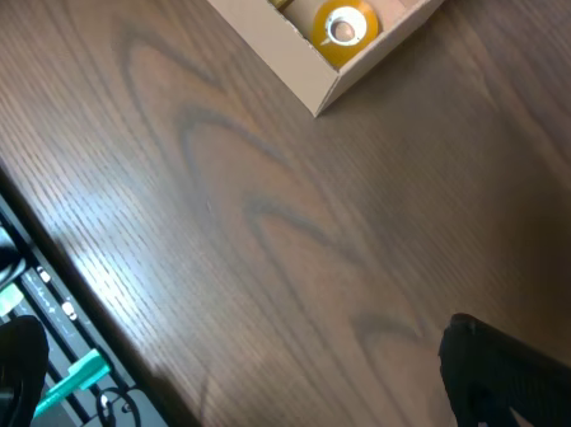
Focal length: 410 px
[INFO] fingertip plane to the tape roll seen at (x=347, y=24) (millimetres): 319
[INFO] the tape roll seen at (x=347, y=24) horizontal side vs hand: right
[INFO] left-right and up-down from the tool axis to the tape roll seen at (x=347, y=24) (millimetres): 94 right, 58 up
